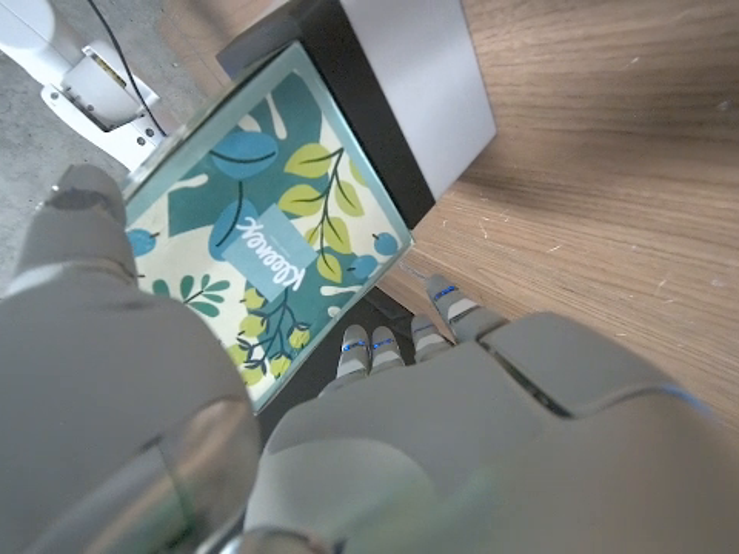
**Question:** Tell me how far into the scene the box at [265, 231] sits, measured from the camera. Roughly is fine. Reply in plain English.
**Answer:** Approximately 17 centimetres.

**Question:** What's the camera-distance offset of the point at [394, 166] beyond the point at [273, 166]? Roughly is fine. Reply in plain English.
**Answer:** About 3 centimetres further away.

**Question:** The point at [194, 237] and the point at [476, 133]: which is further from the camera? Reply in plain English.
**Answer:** the point at [476, 133]

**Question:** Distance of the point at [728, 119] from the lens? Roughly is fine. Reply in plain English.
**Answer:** Its depth is about 13 centimetres.

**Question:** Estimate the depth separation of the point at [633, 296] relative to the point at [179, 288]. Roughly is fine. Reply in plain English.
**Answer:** Something like 8 centimetres.

